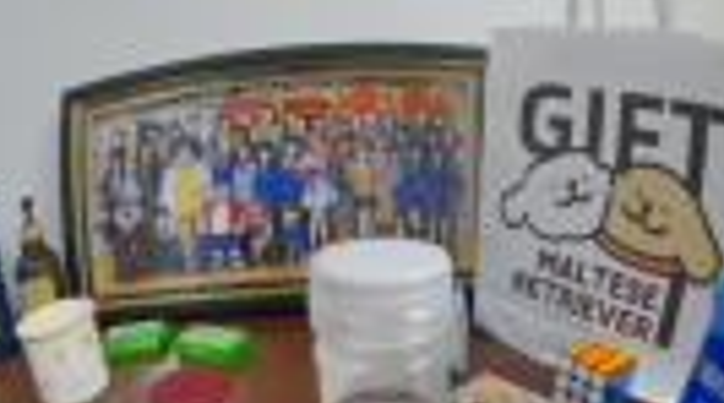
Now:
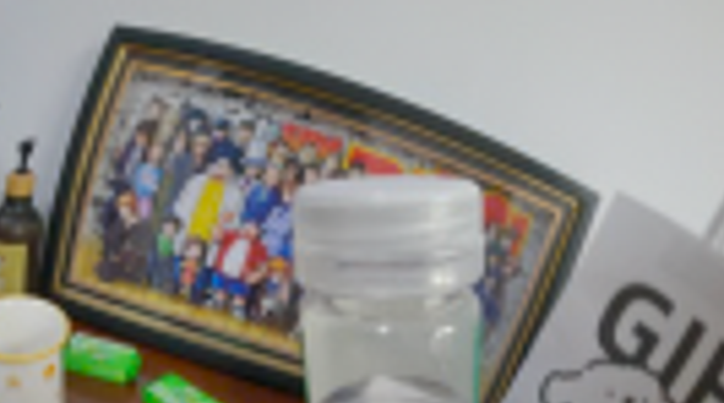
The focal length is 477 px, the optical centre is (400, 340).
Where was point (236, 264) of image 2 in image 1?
[223, 223]
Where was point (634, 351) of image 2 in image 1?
[556, 141]
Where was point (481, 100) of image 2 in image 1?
[372, 21]
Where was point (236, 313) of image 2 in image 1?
[237, 263]
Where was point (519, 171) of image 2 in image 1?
[428, 59]
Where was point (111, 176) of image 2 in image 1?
[102, 201]
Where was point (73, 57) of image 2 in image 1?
[40, 132]
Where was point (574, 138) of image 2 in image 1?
[466, 18]
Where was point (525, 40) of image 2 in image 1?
out of view
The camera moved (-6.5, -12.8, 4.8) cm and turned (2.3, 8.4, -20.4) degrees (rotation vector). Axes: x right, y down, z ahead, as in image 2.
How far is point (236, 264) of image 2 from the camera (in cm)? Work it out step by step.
Match in image 1: (223, 223)
Lens distortion: too large to triangulate
Depth ≈ 48.8 cm
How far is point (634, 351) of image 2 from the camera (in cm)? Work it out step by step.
Match in image 1: (556, 141)
Lens distortion: too large to triangulate
Depth ≈ 38.5 cm
